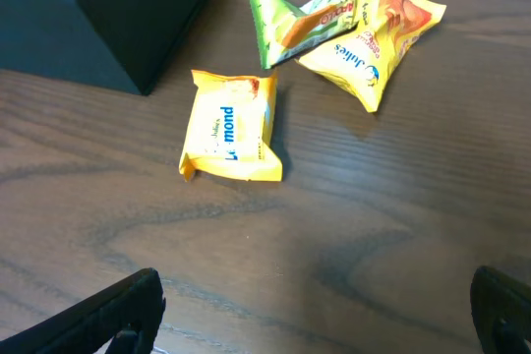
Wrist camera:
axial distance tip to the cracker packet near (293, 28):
17.8 centimeters
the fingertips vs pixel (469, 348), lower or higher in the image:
Higher
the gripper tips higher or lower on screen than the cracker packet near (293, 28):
Lower
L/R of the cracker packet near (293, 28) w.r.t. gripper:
Left
